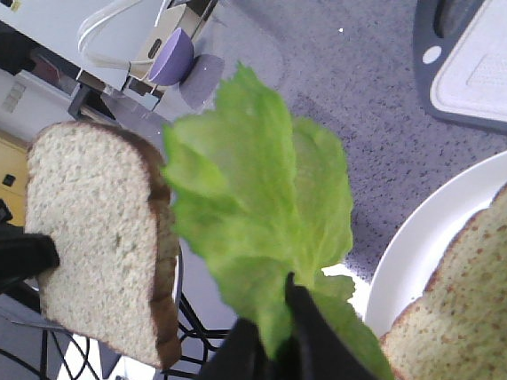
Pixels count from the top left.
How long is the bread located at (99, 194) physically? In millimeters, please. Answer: 132 mm
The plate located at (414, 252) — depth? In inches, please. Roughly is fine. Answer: 10 in
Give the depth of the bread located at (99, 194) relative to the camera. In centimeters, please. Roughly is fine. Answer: 25 cm
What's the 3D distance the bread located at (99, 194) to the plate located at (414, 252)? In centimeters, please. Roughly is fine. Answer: 19 cm
